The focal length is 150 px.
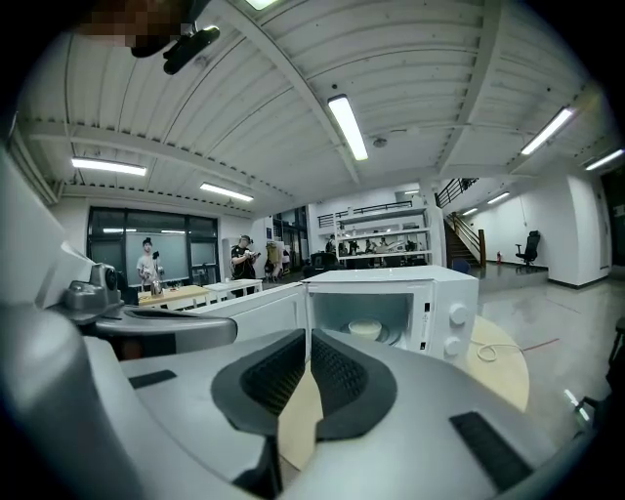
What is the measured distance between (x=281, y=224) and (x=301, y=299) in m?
4.70

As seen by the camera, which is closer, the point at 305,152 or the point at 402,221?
the point at 305,152

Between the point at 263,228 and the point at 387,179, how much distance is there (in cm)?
399.9

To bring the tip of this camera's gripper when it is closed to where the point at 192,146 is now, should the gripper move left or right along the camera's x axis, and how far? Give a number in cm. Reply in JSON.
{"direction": "left", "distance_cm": 178.7}

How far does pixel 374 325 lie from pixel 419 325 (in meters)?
0.14

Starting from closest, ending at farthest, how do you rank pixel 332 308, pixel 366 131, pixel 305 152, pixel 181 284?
1. pixel 332 308
2. pixel 366 131
3. pixel 305 152
4. pixel 181 284

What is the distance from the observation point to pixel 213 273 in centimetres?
400.3

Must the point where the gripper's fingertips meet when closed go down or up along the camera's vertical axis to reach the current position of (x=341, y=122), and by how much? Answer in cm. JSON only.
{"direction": "up", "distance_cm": 156.9}

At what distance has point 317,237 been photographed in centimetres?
505.6

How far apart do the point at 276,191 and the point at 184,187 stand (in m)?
2.25

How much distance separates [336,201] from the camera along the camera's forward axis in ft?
15.95

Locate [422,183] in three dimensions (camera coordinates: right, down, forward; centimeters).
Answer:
(248.6, -165.7, 263.1)

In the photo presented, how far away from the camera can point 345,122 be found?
4.282 ft

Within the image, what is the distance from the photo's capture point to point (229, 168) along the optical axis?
2.36 m

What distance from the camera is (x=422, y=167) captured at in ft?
8.42

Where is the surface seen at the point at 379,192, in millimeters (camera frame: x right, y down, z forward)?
(2231, -2097, 4322)

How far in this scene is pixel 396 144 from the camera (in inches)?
77.86

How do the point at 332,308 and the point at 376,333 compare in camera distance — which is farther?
the point at 332,308

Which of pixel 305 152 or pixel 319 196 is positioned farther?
pixel 319 196

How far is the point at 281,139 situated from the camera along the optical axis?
1887 millimetres

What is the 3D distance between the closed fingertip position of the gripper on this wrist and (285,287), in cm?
27.1

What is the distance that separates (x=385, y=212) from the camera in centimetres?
267.9

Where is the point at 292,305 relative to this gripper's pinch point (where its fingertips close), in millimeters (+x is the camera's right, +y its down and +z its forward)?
(-41, 75, 280)

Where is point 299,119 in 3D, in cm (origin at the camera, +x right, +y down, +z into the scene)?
(-14.5, -182.2, 153.8)

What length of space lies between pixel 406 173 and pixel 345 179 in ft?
4.75

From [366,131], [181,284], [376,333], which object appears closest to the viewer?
[376,333]

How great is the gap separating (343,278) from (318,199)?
3.85 m
